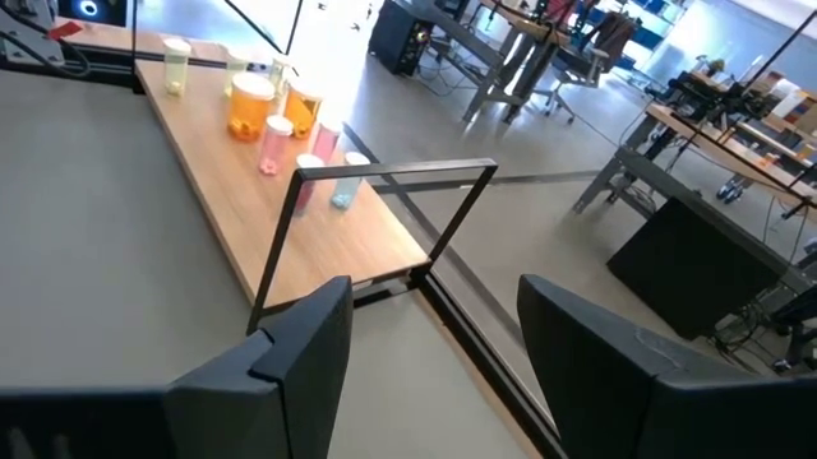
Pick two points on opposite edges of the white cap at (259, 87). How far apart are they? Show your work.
Real span: about 4.7 cm
Edge pixels: (233, 76), (274, 94)
Apparent span = sqrt((274 - 233)^2 + (94 - 76)^2) = 45 px
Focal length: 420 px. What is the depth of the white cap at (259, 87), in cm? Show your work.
Distance = focal length * real span / apparent span = 420 * 4.7 / 45 = 43.9 cm
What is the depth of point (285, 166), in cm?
47.8
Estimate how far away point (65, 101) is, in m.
0.474
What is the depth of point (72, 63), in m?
0.509
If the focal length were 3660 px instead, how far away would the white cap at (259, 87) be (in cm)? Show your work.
Distance = focal length * real span / apparent span = 3660 * 4.7 / 45 = 382.3 cm
